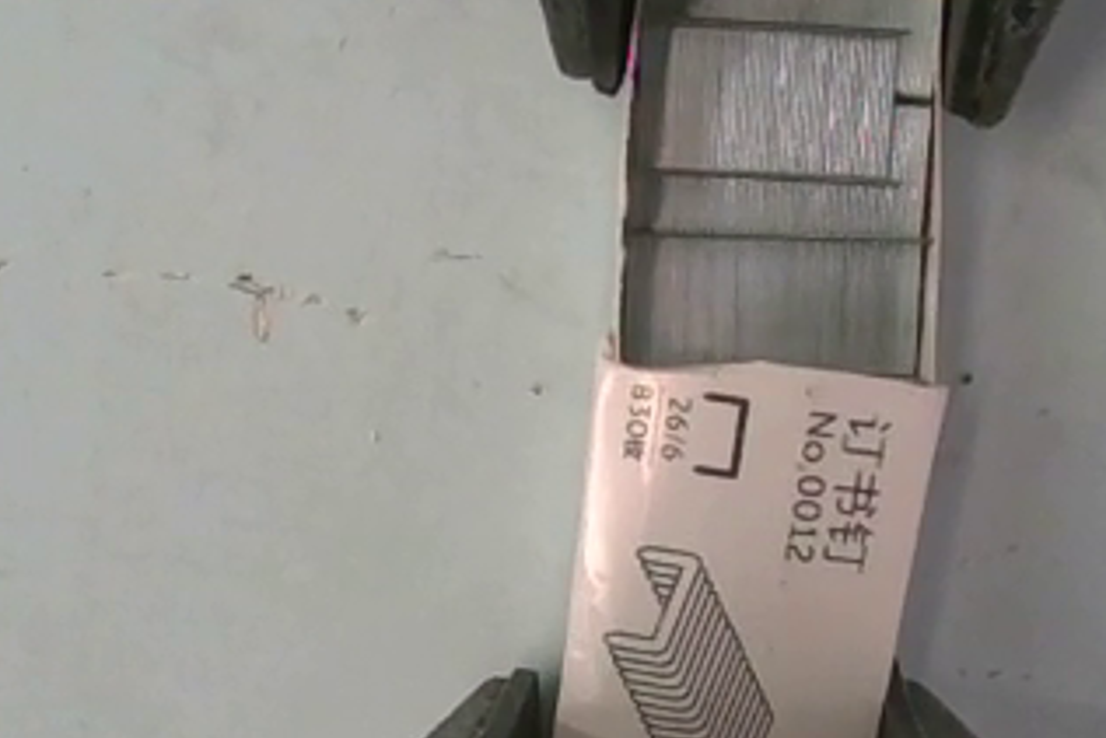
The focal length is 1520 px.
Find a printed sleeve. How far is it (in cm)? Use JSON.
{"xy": [733, 694], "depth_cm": 13.0}
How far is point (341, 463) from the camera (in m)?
0.144
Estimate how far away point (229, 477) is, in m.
0.144
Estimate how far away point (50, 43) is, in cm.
13.2
